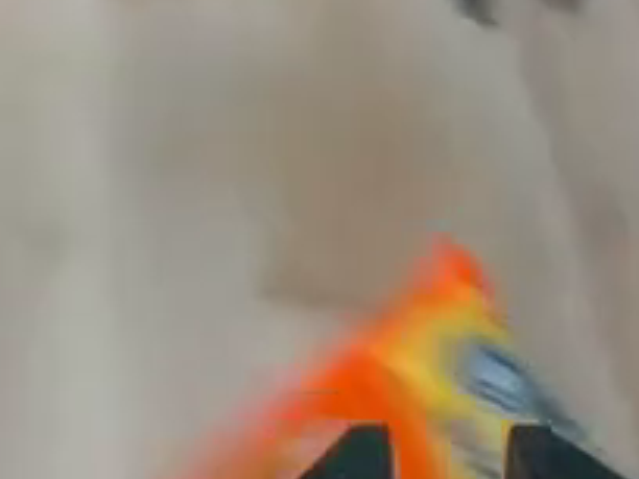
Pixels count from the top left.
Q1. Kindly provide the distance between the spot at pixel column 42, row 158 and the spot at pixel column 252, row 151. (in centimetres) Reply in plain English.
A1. The 3D distance between the spot at pixel column 42, row 158 and the spot at pixel column 252, row 151 comes to 6.0 centimeters.

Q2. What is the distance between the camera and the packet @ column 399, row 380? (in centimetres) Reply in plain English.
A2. Seen from the camera, the packet @ column 399, row 380 lies at a depth of 25.2 centimeters.

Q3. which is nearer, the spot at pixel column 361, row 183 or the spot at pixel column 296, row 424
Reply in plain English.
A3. Of the spot at pixel column 361, row 183 and the spot at pixel column 296, row 424, nearest the camera position is the spot at pixel column 296, row 424.

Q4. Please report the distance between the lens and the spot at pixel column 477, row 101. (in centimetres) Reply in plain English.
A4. The estimated depth of the spot at pixel column 477, row 101 from the camera is 31.4 centimeters.

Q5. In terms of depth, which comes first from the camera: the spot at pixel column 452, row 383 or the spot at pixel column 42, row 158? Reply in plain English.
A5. Of the spot at pixel column 452, row 383 and the spot at pixel column 42, row 158, nearest the camera position is the spot at pixel column 452, row 383.

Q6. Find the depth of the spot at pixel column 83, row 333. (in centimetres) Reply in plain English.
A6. The z-distance from the camera to the spot at pixel column 83, row 333 is 26.8 centimeters.

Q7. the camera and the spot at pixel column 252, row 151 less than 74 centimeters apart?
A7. yes

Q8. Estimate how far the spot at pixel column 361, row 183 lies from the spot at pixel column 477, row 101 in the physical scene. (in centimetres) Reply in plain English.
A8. The direct distance between the spot at pixel column 477, row 101 and the spot at pixel column 361, row 183 works out to 4.8 centimeters.

